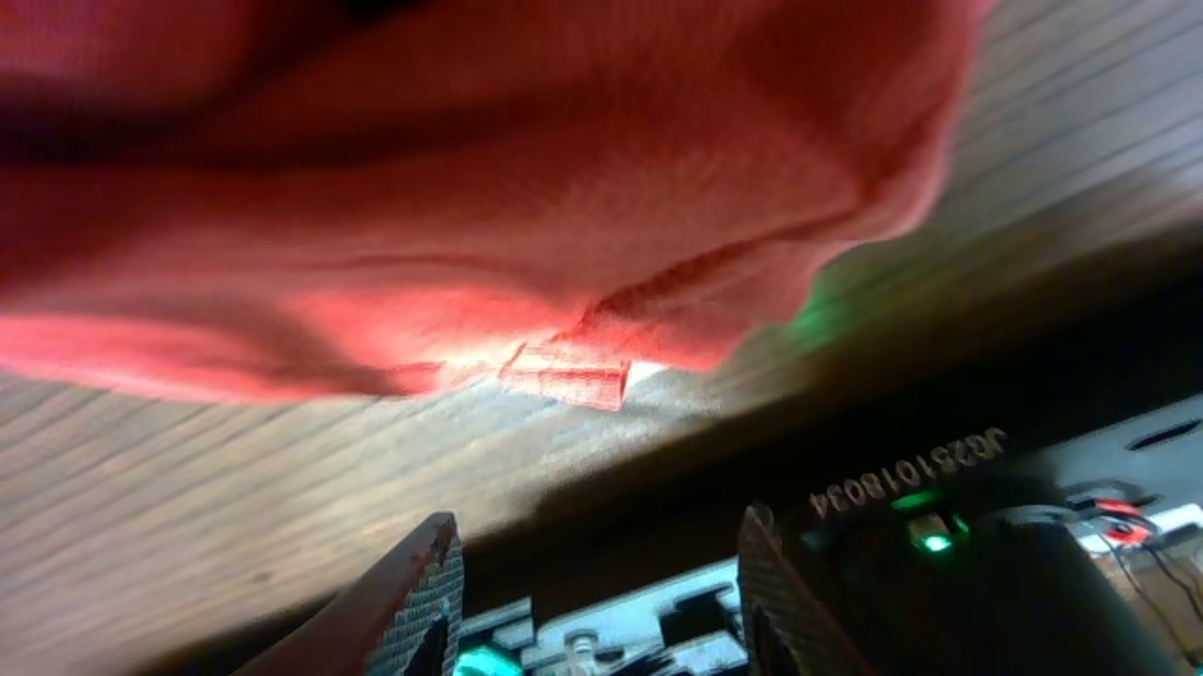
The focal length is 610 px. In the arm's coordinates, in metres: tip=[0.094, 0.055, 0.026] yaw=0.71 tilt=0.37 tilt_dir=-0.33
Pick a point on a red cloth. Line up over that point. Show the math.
Red cloth: pixel (515, 190)
Where the gripper would land: (555, 365)
Error right in the image: about -0.005 m
Error up in the image: about 0.042 m
Image right, in the arm's axes = (cos(yaw), sin(yaw)) = (cos(0.71), sin(0.71)) = (0.758, 0.652)
Image up, in the arm's axes = (-sin(yaw), cos(yaw)) = (-0.652, 0.758)
Move = error right * image right + error up * image up = -0.005 * (0.758, 0.652) + 0.042 * (-0.652, 0.758) = (-0.031, 0.029) m
Goal = tip + move = (0.094, 0.055) + (-0.031, 0.029) = (0.063, 0.084) m
Length of the move = sqrt((-0.031)^2 + 0.029^2) = 0.042 m
Lined up already (within 0.02 m)? 0.042 >= 0.02, so no
